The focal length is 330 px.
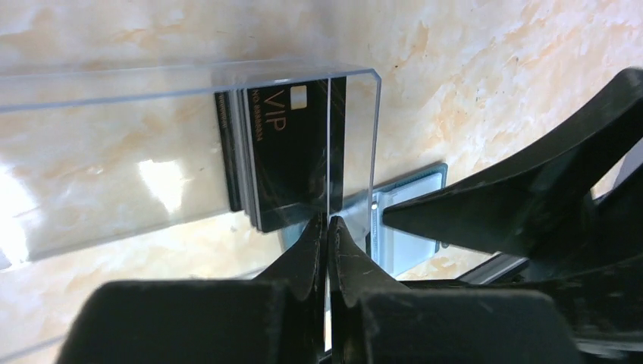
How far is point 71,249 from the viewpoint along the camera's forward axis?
0.17 metres

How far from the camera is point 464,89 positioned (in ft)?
0.89

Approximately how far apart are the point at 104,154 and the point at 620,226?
22.2 centimetres

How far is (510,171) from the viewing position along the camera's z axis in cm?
13.7

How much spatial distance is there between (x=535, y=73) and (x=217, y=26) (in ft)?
0.95

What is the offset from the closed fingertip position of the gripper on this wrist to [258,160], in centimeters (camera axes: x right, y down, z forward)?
(-3.4, -3.0, 1.5)

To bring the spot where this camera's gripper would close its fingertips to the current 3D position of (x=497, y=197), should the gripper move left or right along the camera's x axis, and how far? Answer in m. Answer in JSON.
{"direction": "right", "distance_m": 0.074}

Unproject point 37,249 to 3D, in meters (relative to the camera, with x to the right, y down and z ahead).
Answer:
(-0.150, 0.035, 0.168)

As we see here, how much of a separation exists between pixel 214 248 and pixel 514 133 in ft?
1.00

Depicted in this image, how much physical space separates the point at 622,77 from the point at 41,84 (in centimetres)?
22.9

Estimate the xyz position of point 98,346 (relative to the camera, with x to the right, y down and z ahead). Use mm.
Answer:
(-21, 15, 29)

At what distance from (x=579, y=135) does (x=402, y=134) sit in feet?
0.47

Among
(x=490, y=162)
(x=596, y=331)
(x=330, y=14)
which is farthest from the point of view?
(x=490, y=162)

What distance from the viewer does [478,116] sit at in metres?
0.29

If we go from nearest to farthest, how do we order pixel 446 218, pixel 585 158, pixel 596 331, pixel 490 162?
pixel 596 331, pixel 585 158, pixel 446 218, pixel 490 162

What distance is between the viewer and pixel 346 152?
9.39 inches

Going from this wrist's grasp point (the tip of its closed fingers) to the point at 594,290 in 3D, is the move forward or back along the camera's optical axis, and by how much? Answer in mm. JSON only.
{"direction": "back", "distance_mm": 64}

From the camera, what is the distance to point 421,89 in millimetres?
248

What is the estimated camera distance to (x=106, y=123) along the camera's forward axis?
0.16m

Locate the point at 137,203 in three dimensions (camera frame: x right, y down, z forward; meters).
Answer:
(-0.106, 0.012, 0.182)

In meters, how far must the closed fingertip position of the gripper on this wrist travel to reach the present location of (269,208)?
0.04

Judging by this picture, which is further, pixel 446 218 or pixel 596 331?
pixel 446 218

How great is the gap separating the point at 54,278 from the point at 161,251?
5.4 cm

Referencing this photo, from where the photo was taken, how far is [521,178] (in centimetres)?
13.3

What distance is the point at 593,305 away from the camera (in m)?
0.08

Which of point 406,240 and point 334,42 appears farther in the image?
point 406,240
